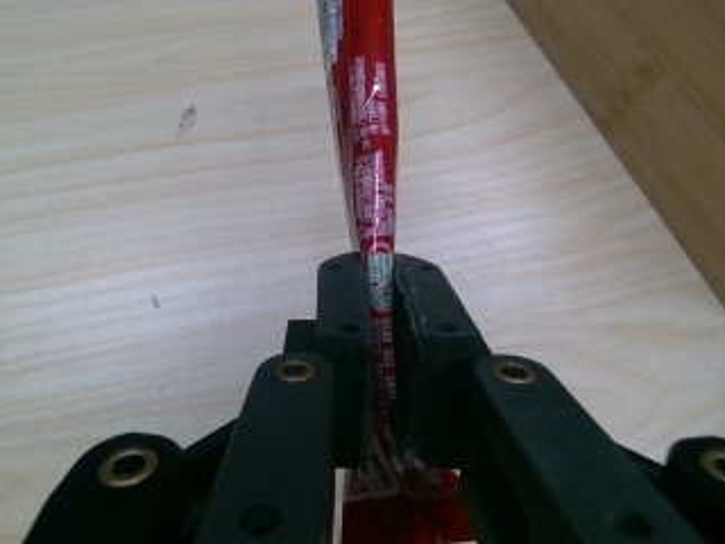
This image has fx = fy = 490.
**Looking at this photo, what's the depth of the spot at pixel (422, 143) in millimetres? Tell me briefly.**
I'd estimate 201 mm.

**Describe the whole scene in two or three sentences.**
A dark gripper is pinching a shiny red packet with white printing on it. Below is a pale wood-grain surface with a couple of small dark marks, and a browner wooden surface shows in the top right corner.

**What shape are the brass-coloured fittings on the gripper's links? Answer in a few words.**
Round, like rings

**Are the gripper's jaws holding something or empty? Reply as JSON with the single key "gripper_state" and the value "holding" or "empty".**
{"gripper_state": "holding"}

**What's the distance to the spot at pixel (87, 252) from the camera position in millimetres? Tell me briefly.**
164 mm or so.

